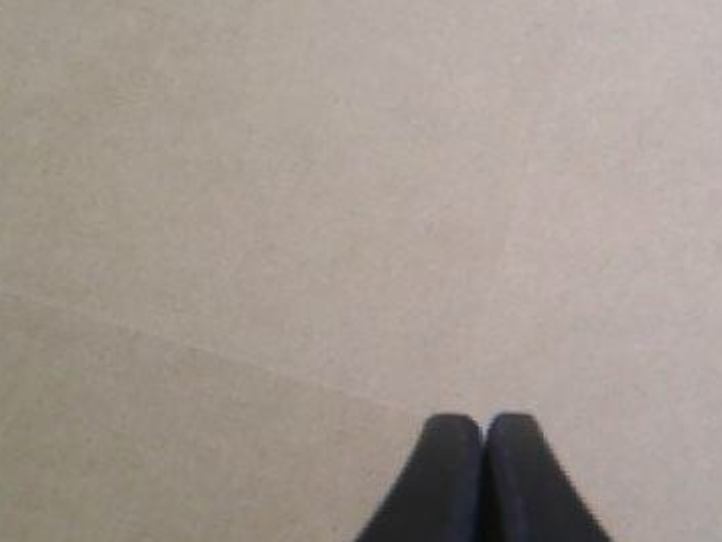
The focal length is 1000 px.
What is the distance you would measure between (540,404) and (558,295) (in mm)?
34

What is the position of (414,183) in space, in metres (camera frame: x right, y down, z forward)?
(0.017, -0.028, 0.316)

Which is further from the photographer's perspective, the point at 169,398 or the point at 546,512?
the point at 169,398

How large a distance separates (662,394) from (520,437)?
20.3 centimetres

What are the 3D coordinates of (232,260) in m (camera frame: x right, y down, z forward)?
(-0.039, -0.003, 0.313)

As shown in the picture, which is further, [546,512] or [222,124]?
[222,124]

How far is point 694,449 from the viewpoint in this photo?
0.969ft

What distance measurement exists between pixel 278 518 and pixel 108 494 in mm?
49

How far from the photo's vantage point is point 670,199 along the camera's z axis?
311 mm

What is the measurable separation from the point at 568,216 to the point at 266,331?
100 millimetres

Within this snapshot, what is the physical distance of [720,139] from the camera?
314 mm

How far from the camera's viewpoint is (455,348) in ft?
0.998

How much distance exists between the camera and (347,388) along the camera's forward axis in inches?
11.94

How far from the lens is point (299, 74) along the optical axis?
0.325m

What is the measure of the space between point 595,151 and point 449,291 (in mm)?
66

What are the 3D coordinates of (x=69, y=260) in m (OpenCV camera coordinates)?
(-0.087, -0.003, 0.315)

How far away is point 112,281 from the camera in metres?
0.313

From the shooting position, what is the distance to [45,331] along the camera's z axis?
31.1cm

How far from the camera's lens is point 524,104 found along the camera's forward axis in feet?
1.048

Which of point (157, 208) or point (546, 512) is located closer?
point (546, 512)
